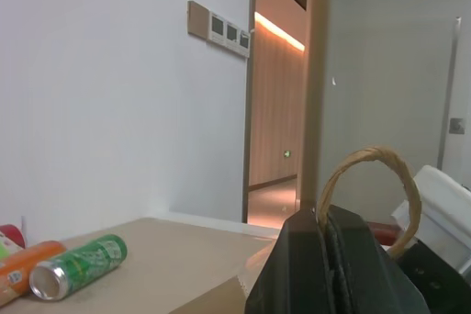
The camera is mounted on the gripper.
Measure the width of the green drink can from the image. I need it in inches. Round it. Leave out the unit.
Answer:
2
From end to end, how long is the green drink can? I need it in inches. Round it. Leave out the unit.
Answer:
6
